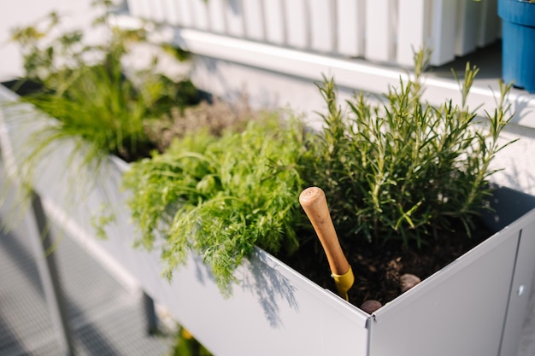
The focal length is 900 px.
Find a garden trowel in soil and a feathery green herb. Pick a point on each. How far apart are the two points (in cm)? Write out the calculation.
Garden trowel in soil: pixel (327, 237), depth ≈ 108.4 cm
Feathery green herb: pixel (221, 196), depth ≈ 123.4 cm
Difference in the image plane ≈ 14.3 cm
Depth difference = 123.4 - 108.4 = 15.0 cm
Straight-line distance = √(difference in the image plane² + depth difference²) = √(14.3² + 15.0²) = 20.7 cm
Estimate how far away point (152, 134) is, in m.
1.60
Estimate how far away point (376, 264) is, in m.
1.24
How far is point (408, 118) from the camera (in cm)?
116.2
